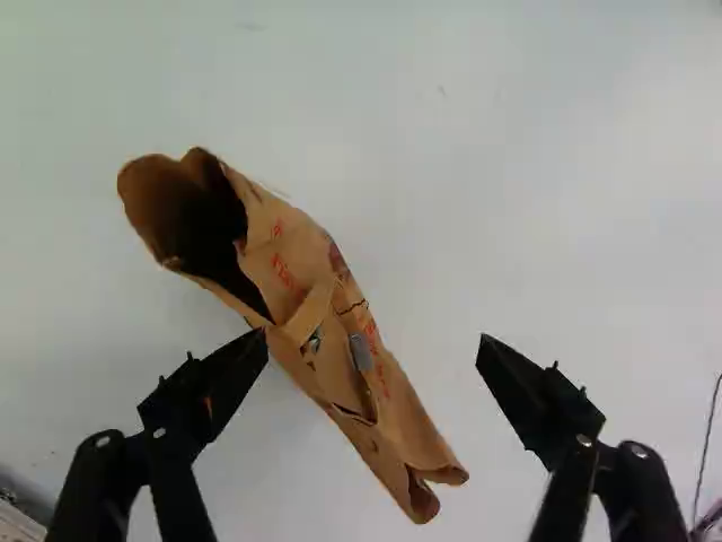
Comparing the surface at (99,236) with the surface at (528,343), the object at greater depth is the surface at (528,343).
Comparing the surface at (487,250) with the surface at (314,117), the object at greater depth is the surface at (487,250).
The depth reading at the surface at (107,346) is 41.7 centimetres.
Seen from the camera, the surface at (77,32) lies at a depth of 35.5 centimetres.
